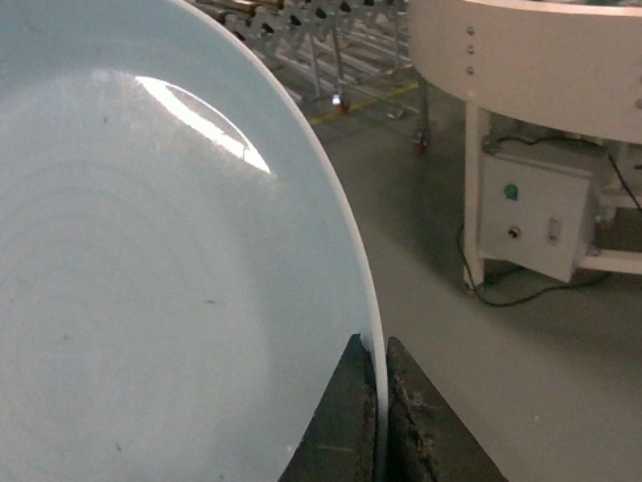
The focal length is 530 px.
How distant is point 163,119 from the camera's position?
12.6 centimetres

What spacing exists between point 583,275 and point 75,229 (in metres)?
1.696

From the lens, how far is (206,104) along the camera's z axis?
0.121 meters

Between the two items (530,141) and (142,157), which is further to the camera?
(530,141)

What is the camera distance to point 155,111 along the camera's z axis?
0.418 ft

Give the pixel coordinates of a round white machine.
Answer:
(554,25)

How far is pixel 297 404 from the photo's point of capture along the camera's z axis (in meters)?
0.105

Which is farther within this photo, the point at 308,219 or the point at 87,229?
the point at 87,229

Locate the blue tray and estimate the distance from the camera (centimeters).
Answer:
(91, 291), 13.4 centimeters

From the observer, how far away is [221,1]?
1.870 metres

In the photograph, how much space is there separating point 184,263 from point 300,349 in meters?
0.035

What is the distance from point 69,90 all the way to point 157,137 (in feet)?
0.107

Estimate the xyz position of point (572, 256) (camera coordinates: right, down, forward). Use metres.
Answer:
(0.622, 0.039, 1.304)

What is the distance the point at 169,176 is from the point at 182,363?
0.142 ft

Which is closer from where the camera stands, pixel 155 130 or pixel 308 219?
pixel 308 219

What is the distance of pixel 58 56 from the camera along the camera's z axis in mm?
136

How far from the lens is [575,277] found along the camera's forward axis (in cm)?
159.2

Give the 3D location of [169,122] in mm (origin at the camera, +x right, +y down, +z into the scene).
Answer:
(-36, -28, 125)

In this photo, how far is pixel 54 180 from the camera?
13.9 centimetres
